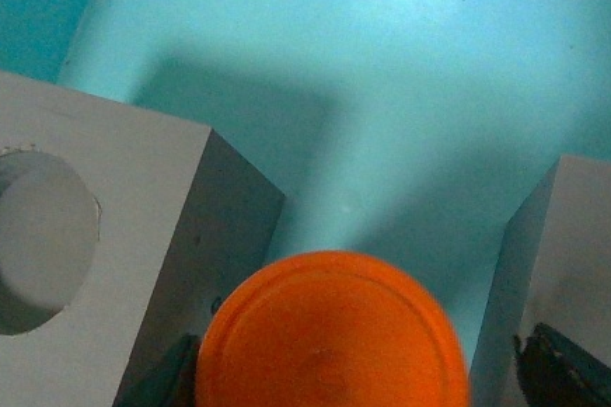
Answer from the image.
Input: Sideways move to line up with the box seen at (70, 230), please. In centimeters, please. Positive means right.
Output: -7.3
Input: Looking down the gripper's axis, how far ahead of the tips is the box seen at (70, 230), in centimeters?
Output: 6.2
